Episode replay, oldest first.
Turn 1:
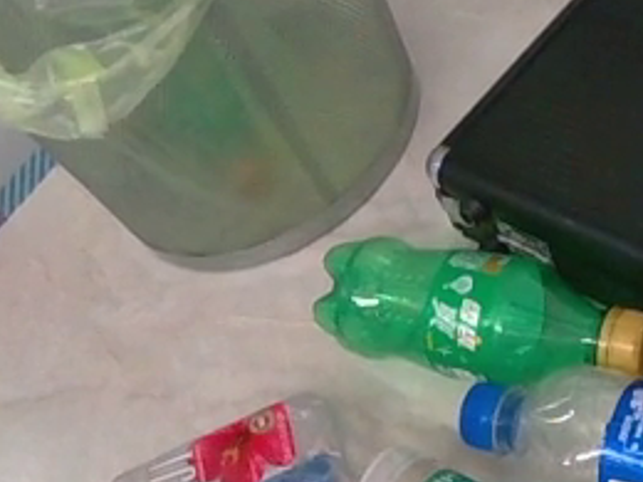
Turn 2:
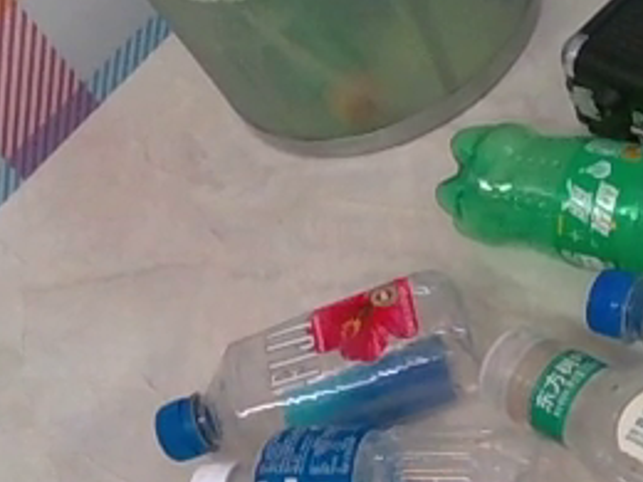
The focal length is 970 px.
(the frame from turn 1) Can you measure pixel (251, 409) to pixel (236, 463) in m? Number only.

0.086

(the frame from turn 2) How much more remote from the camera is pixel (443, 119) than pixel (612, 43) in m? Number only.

0.098

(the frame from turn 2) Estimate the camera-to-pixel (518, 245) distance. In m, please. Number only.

0.484

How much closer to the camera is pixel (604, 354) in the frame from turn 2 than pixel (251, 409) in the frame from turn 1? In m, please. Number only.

0.075

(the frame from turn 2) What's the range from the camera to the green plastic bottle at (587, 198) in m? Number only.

0.435

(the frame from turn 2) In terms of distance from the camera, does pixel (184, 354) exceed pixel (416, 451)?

yes

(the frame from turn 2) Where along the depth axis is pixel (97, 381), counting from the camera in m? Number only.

0.565

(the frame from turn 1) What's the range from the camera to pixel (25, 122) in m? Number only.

0.468

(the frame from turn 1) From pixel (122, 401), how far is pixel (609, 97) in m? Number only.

0.316

